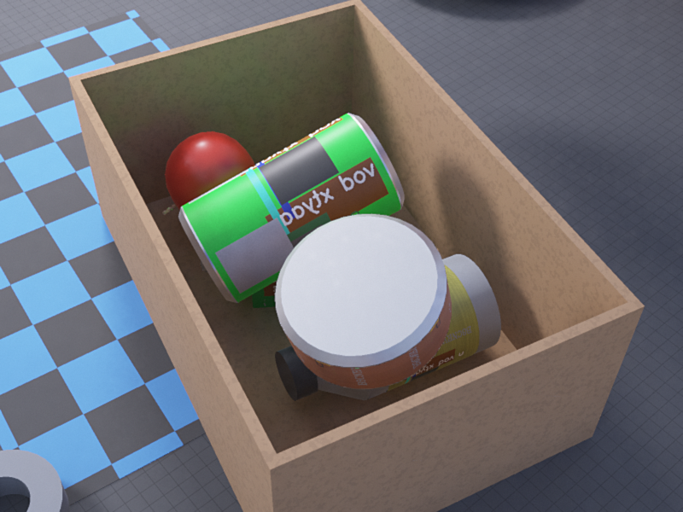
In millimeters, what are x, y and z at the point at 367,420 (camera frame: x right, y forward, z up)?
(11, 414, -72)

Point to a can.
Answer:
(288, 204)

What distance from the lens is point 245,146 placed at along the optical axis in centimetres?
67.5

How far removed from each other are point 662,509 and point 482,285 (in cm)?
15.8

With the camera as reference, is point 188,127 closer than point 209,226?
No

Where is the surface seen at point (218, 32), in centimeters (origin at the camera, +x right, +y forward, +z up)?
(-10.7, 81.5, 19.3)

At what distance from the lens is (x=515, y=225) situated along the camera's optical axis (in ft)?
1.761

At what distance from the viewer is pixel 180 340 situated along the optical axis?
0.512 meters

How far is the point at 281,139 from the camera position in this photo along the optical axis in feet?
2.253

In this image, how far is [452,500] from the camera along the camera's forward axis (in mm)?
516

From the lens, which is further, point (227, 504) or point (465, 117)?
point (465, 117)

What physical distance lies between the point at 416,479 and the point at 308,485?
2.87 inches

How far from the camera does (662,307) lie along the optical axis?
616 mm

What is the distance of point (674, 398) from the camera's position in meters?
0.568

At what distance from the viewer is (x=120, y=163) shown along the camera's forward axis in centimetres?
52.3

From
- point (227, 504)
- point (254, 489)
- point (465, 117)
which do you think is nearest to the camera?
point (254, 489)

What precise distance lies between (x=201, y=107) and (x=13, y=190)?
0.160m

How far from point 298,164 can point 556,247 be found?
0.498 feet
